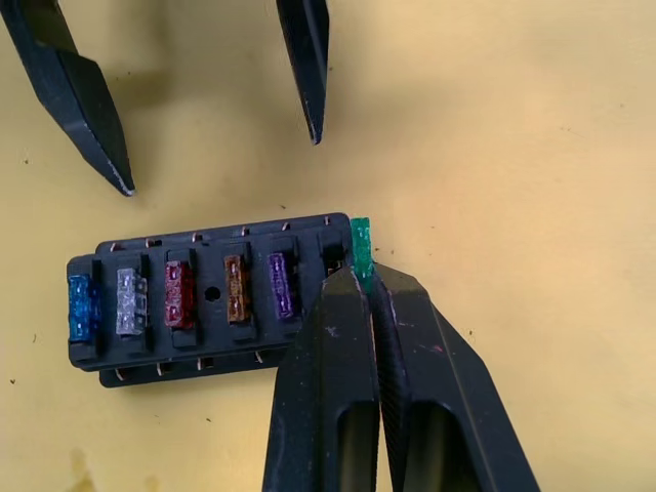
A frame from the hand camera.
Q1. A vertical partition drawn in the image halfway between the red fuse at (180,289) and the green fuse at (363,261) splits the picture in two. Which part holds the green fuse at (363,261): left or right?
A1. right

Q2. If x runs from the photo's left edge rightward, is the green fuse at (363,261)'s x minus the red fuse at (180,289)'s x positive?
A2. yes

